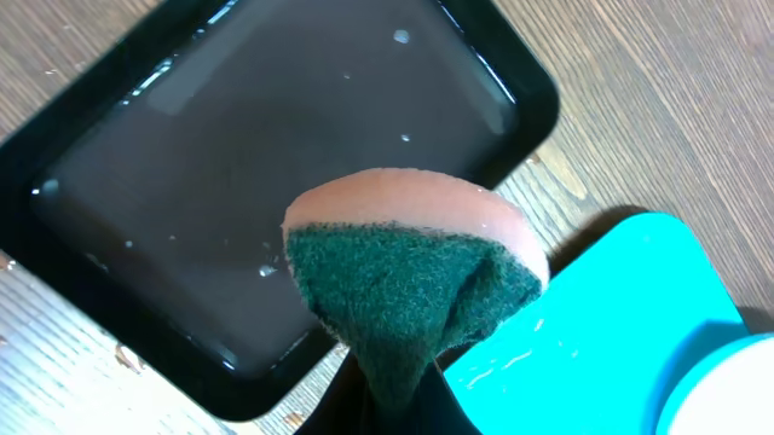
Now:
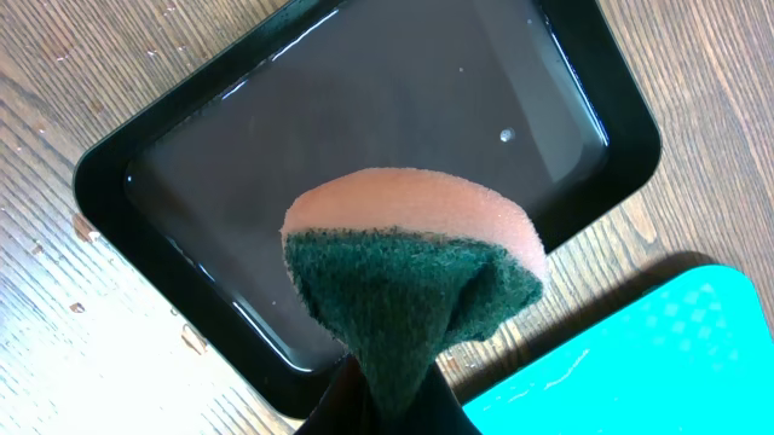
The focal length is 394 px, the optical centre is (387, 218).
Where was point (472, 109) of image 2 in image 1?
[377, 89]
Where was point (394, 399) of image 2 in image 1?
on the gripper
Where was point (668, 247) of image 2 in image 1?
[601, 202]
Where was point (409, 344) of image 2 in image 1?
on the gripper
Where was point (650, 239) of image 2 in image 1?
[581, 196]
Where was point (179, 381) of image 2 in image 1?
[119, 405]
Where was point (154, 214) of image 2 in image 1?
[69, 231]
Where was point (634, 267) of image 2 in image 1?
[572, 227]
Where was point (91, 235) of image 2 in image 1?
[8, 264]
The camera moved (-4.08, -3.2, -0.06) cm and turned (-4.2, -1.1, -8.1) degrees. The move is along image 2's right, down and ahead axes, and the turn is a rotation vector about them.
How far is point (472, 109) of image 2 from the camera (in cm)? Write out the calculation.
Same point in image 1: (377, 89)
Lens distortion: small
Corrected for the turn = (377, 89) rotated by (4.2, 1.1, 8.1) degrees = (405, 57)
Parallax in x = 405 − 472 = -67 px
Pixels from centre = 405 − 387 = 18 px
Depth = (focal length × move right − pixels from centre × move ahead) ÷ parallax = (394 × (-4.08) − 18 × (-0.06)) ÷ (-67) = (-1607.52 − (-1.08)) ÷ (-67) = -1606.44 ÷ (-67) = 24.0 cm
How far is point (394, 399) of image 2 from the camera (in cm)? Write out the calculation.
Same point in image 1: it moves with the camera, so can't triangulate
Depth by eye ≈ 6.6 cm
